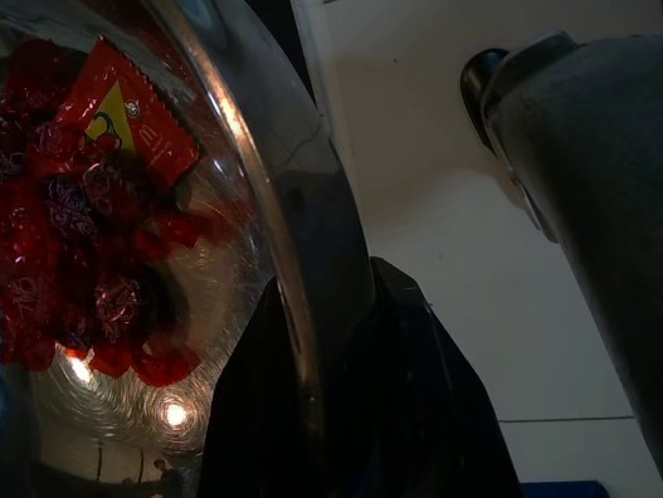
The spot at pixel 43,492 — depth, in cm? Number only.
16.9
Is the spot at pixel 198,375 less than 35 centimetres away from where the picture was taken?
Yes.
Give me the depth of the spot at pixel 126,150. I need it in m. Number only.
0.133
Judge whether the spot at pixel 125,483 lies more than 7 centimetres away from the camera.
Yes.
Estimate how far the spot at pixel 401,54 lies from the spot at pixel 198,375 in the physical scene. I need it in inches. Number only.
20.8
